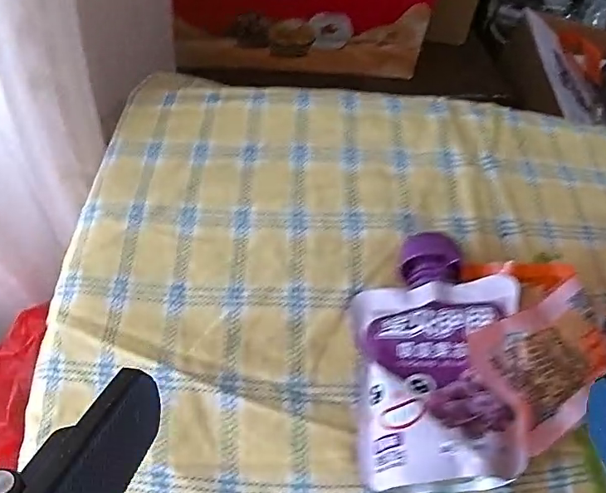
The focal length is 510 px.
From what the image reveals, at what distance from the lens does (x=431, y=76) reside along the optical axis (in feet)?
2.071

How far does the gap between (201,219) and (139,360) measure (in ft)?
0.274

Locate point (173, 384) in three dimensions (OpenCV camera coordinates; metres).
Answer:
(-0.058, 0.060, 0.216)

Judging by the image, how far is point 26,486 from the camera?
6.8 centimetres

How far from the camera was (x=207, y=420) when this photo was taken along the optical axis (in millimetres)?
208

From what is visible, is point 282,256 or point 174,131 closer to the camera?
point 282,256

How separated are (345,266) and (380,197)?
0.162 ft

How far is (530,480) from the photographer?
7.67 inches

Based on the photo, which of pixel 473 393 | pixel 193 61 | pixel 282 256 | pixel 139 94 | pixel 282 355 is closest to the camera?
pixel 473 393

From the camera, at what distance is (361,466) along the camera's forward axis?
199 mm

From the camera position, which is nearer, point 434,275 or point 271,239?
point 434,275

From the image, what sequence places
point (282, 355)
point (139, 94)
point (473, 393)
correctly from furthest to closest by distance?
point (139, 94) > point (282, 355) > point (473, 393)

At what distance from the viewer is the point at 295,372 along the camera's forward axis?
224 millimetres

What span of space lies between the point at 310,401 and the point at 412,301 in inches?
2.58

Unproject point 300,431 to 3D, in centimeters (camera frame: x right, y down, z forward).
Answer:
(-0.2, 7.8, 20.8)

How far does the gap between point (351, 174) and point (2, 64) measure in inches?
8.08

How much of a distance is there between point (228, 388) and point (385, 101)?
8.17 inches

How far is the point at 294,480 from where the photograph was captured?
0.196 m

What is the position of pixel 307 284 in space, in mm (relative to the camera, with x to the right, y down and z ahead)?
(2, 18, 250)

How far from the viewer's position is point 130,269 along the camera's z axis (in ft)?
0.823

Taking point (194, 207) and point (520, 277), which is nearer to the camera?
point (520, 277)

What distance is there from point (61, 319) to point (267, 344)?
0.105m

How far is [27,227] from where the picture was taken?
13.20 inches
